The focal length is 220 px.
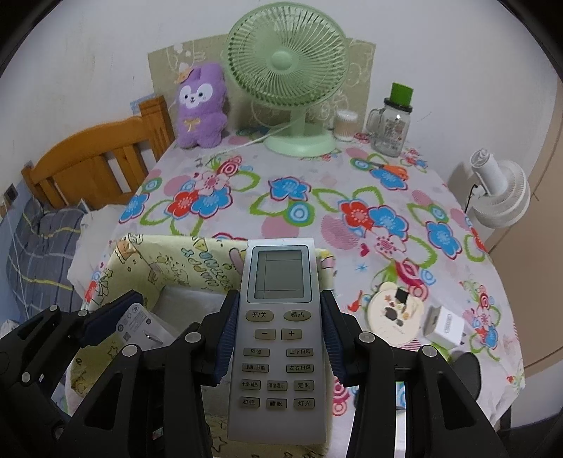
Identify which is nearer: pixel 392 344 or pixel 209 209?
pixel 392 344

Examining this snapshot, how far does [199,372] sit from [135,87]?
0.698 metres

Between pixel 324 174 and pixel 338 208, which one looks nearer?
pixel 338 208

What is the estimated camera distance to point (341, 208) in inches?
13.11

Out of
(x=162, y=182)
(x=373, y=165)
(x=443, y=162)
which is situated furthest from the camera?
(x=443, y=162)

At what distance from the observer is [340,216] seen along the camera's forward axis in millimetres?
321

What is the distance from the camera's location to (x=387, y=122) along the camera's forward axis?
1.319ft

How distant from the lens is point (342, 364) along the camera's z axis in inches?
2.72

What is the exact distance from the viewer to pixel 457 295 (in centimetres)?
22.8

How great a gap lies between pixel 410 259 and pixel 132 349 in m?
0.321

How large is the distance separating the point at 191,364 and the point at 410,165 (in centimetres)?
56.3

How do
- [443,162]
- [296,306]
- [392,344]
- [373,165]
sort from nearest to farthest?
[296,306] → [392,344] → [373,165] → [443,162]

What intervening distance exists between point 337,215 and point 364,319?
0.164m

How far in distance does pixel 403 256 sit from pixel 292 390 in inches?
10.27

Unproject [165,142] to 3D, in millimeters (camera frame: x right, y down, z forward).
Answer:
(-324, -283, 511)

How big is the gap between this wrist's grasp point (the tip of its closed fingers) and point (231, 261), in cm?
6.5

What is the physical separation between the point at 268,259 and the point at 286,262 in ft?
0.037

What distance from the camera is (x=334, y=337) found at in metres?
0.083

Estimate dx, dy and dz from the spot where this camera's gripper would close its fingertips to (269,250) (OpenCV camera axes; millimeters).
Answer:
(-7, -31, 5)

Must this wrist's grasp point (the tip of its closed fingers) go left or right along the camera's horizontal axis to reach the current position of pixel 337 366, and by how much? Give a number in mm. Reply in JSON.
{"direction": "right", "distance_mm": 22}

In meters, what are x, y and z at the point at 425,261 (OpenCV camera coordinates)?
(0.214, 0.029, 0.267)

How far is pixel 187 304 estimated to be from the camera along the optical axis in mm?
222

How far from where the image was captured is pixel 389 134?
0.417m

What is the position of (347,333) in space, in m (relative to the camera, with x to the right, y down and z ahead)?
(0.028, 0.038, 0.081)

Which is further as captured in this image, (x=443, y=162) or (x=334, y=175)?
(x=443, y=162)

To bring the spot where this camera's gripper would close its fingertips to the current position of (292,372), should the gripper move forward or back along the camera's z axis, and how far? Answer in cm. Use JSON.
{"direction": "back", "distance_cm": 4.4}

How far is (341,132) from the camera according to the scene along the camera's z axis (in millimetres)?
485
